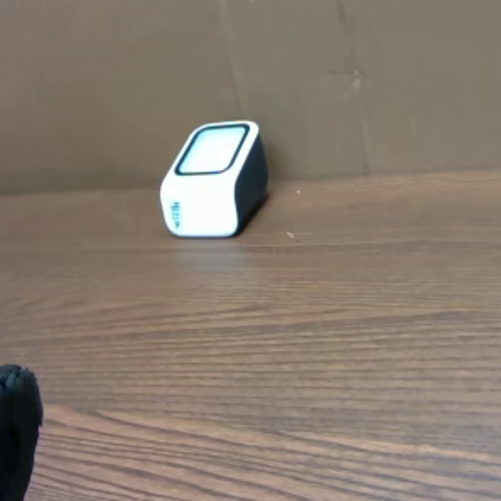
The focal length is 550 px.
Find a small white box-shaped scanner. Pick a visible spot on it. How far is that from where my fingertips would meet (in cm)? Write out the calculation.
Where the fingertips would meet: pixel (321, 395), depth ≈ 9.5 cm
Small white box-shaped scanner: pixel (213, 194), depth ≈ 56.2 cm
Ahead = object depth - fingertip depth = 56.2 - 9.5 = 46.7 cm
Right of the fingertips ≈ -11.2 cm
Down from the fingertips ≈ -3.5 cm
Total distance = √(ahead² + right² + down²) = √(46.7² + (-11.2)² + (-3.5)²) = 48.2 cm
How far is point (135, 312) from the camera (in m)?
0.479
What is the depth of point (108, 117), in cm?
75.4
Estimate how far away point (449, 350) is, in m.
0.367
